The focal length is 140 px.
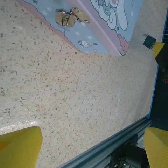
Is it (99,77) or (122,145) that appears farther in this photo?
(122,145)

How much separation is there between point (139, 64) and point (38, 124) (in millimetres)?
373

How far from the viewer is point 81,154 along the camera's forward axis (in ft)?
0.891

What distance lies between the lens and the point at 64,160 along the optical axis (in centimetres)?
23.5

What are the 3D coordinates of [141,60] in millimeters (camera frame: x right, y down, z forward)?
(195, -81, 448)

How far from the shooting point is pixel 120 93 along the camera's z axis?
1.191ft

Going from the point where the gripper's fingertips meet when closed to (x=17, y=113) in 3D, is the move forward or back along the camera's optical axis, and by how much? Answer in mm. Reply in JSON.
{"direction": "forward", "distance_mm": 69}

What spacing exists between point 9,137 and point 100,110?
23.6 centimetres

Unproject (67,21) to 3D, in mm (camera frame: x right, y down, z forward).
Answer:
(-17, -63, 137)

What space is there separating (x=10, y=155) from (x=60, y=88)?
0.144 m

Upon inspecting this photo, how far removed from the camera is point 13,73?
0.151 meters

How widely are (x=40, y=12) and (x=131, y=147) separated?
0.448 m

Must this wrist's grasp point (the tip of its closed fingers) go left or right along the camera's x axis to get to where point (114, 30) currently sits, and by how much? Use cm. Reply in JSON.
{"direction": "right", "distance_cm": 2.8}

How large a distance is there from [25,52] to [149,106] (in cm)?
60.7

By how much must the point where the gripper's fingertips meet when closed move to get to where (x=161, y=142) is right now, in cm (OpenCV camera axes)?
(3.5, -0.4, -2.5)

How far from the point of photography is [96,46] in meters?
0.176

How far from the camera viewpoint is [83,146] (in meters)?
0.272

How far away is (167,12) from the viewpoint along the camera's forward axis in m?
0.627

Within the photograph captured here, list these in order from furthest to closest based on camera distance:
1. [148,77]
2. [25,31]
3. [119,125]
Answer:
[148,77], [119,125], [25,31]

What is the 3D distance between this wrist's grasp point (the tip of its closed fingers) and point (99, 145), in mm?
260

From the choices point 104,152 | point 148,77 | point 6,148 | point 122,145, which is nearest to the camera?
point 6,148

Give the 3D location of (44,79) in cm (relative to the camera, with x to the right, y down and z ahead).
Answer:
(-5.1, -0.6, 18.2)

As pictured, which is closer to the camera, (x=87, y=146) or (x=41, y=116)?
(x=41, y=116)

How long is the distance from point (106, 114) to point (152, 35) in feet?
1.193

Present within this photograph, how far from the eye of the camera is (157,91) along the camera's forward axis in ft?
2.225

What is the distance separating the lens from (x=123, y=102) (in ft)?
1.269

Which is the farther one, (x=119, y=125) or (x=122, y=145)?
(x=122, y=145)
